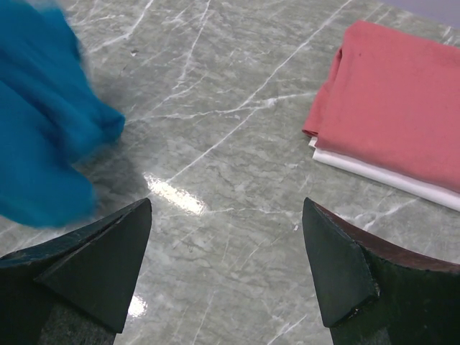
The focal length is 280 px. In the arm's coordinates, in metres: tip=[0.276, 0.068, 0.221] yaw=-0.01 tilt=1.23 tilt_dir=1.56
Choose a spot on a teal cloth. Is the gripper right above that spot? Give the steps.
Teal cloth: at (54, 121)
Going straight down, the gripper lands at: (235, 246)
Offset right in the picture: about -0.173 m
Offset up in the picture: about 0.104 m
Picture right, in the arm's axes = (cos(yaw), sin(yaw)) = (cos(-0.01), sin(-0.01)) = (1.000, -0.010)
Picture up, in the arm's axes = (-sin(yaw), cos(yaw)) = (0.010, 1.000)
Move = offset right * picture right + offset up * picture up = -0.173 * (1.000, -0.010) + 0.104 * (0.010, 1.000) = (-0.172, 0.106) m
New position = tip + move = (0.276, 0.068) + (-0.172, 0.106) = (0.104, 0.174) m
Length of the move = sqrt((-0.172)^2 + 0.106^2) = 0.202 m
Lined up (within 0.02 m)? 0.202 >= 0.02, so no
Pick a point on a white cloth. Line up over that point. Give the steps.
White cloth: at (430, 192)
Going straight down, the gripper lands at: (235, 246)
Offset right in the picture: about 0.245 m
Offset up in the picture: about 0.064 m
Picture right, in the arm's axes = (cos(yaw), sin(yaw)) = (cos(-0.01), sin(-0.01)) = (1.000, -0.010)
Picture up, in the arm's axes = (-sin(yaw), cos(yaw)) = (0.010, 1.000)
Move = offset right * picture right + offset up * picture up = 0.245 * (1.000, -0.010) + 0.064 * (0.010, 1.000) = (0.246, 0.062) m
New position = tip + move = (0.276, 0.068) + (0.246, 0.062) = (0.522, 0.130) m
Length of the move = sqrt(0.246^2 + 0.062^2) = 0.254 m
Lined up before the move (within 0.02 m)? 0.254 >= 0.02, so no
